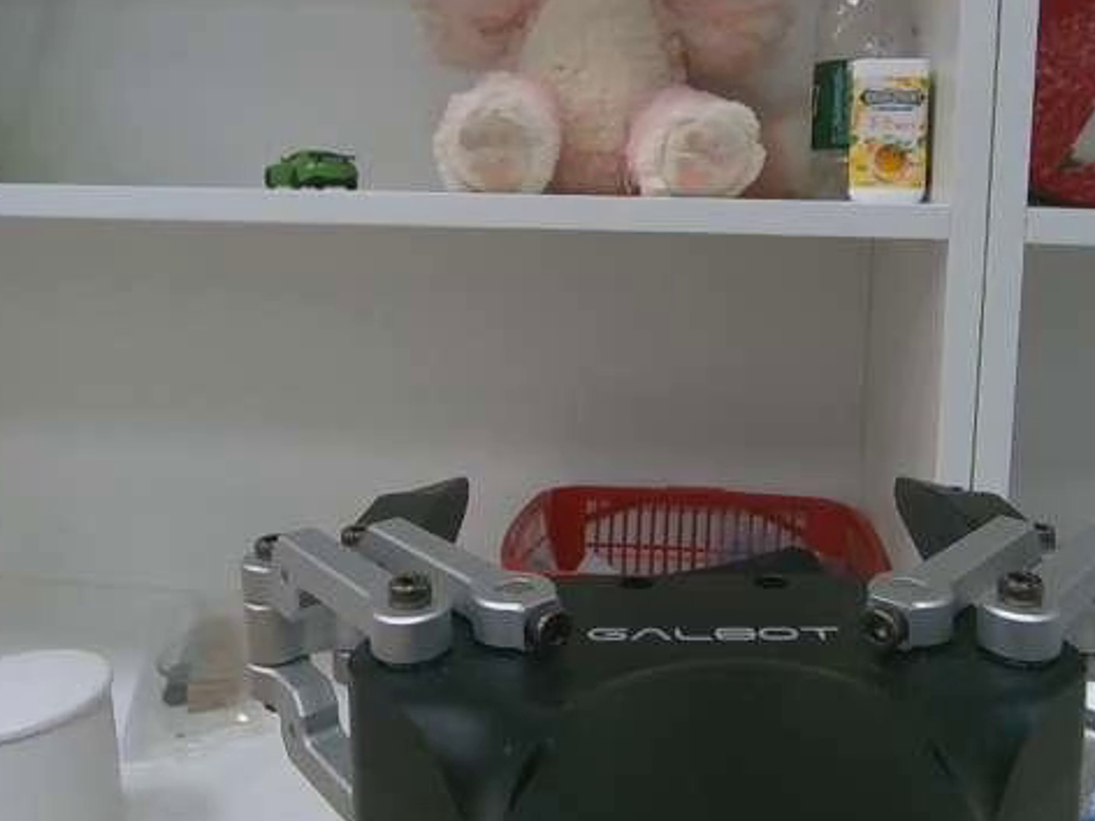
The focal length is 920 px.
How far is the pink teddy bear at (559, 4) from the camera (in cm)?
60.9
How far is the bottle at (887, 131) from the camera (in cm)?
49.7
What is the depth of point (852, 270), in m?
0.707
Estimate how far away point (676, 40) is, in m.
0.607
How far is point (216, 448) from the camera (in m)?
0.768
